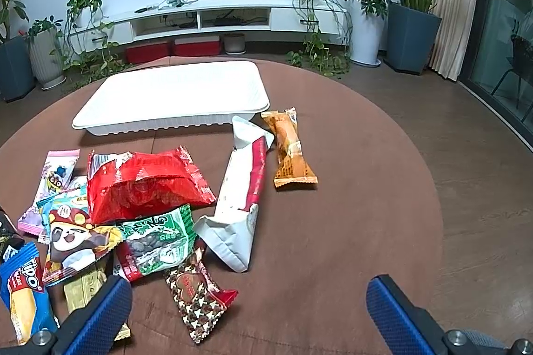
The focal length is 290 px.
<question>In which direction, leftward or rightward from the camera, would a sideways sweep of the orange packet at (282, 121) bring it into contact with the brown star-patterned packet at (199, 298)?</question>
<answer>Leftward</answer>
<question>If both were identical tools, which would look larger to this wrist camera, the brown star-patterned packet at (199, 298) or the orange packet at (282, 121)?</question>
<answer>The brown star-patterned packet</answer>
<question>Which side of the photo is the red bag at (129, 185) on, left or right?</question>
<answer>Left</answer>
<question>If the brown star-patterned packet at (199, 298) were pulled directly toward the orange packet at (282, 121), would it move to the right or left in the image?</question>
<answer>Right</answer>
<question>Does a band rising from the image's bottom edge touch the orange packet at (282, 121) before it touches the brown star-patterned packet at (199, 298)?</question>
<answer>No</answer>
